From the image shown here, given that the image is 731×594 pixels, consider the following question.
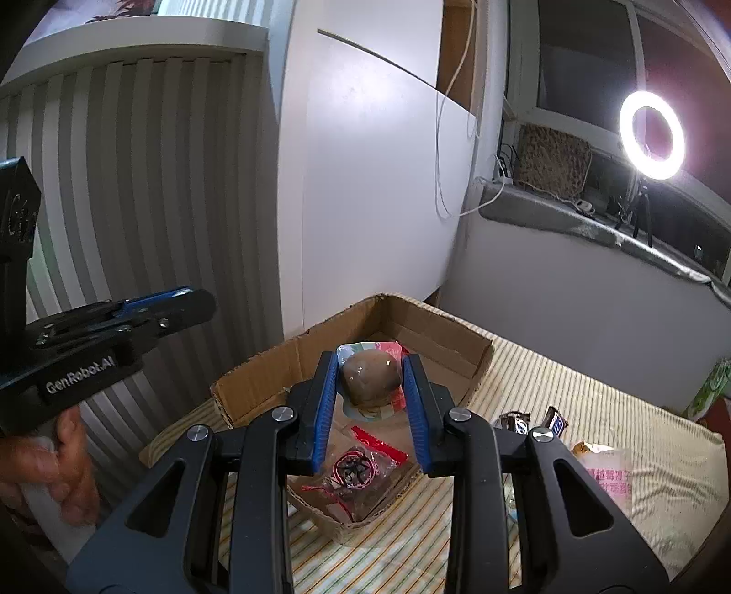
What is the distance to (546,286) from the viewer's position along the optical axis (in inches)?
26.87

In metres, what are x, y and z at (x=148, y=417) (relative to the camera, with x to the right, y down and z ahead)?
(-0.346, 0.203, 0.309)

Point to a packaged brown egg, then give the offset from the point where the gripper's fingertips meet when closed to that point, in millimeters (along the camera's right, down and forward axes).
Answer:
(370, 381), offset (0, 0, -23)

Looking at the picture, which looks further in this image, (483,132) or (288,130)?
(483,132)

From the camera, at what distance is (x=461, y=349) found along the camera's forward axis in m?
0.319

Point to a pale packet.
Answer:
[607, 475]

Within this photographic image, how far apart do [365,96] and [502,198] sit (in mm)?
543

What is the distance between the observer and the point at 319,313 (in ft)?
1.243

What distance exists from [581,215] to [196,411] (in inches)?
36.06

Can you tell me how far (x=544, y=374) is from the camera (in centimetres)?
32.7

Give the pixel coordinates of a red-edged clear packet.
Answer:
(357, 470)

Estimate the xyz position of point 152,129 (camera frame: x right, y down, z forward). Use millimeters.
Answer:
(-242, -180, 209)

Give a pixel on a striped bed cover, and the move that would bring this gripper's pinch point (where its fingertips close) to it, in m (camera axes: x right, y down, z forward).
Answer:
[570,397], offset (0.274, 0.110, 0.157)

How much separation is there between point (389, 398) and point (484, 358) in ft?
0.731

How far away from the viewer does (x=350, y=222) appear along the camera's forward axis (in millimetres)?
371

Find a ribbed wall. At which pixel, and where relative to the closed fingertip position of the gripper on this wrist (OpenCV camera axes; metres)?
(136, 182), offset (-0.263, -0.158, 0.093)

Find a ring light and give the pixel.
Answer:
(651, 135)

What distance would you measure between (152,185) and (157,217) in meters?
0.041

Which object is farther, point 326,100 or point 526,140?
point 526,140

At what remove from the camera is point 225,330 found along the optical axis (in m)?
0.409

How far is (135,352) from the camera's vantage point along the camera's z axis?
0.088 meters

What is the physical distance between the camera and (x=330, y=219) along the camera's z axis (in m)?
0.332

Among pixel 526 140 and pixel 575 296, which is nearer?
pixel 575 296
